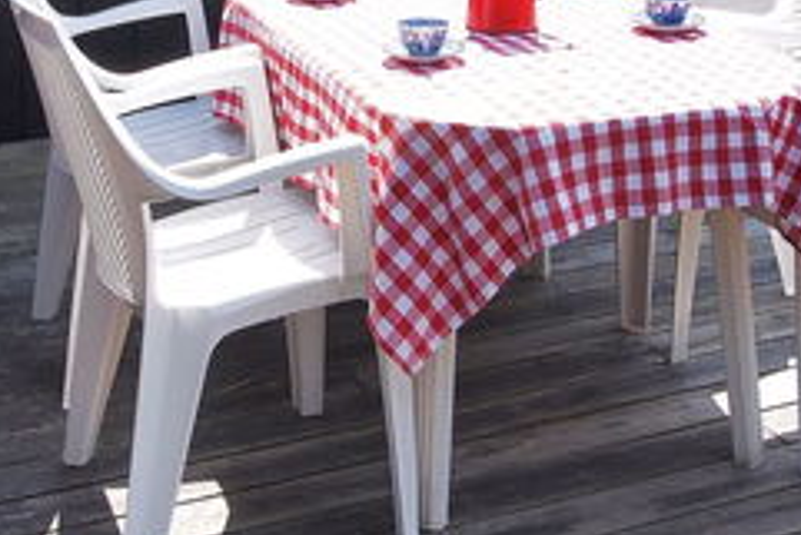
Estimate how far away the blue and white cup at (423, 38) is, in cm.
353.7
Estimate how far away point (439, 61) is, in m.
3.58
